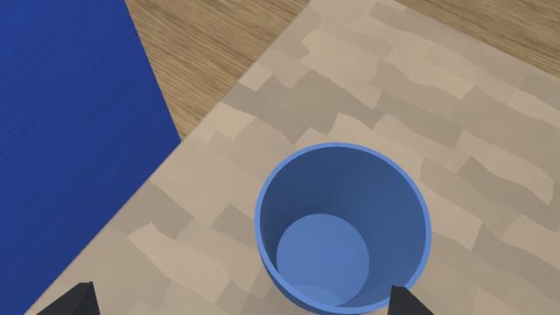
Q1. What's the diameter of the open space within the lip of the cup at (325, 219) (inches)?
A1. 2.6

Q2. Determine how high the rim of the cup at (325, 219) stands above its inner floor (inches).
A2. 2.6

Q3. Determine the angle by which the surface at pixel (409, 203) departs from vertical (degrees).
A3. 2

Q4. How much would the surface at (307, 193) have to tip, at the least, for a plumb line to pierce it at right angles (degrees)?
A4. 82

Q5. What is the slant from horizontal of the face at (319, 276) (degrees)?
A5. 0

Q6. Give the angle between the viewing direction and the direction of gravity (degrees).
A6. 27

